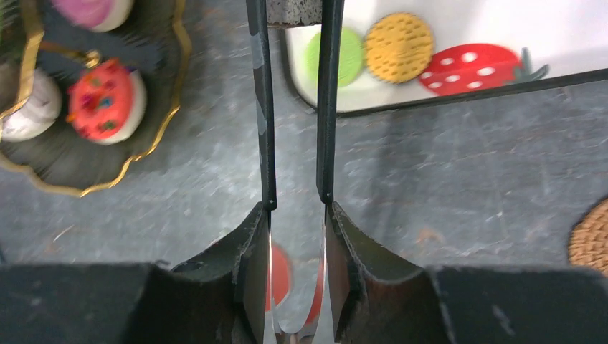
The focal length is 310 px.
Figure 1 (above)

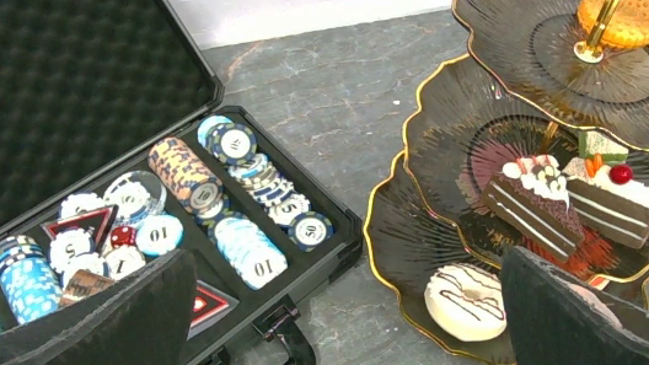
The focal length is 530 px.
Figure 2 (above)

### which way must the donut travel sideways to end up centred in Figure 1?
Right.

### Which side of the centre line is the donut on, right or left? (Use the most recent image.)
Right.

